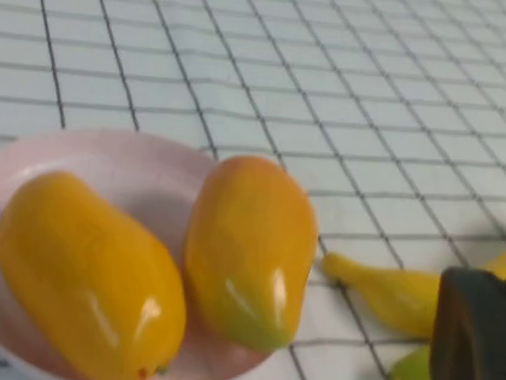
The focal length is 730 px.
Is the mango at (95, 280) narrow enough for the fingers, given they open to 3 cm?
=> no
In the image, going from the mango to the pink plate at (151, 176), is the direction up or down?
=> up
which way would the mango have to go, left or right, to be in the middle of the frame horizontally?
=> right
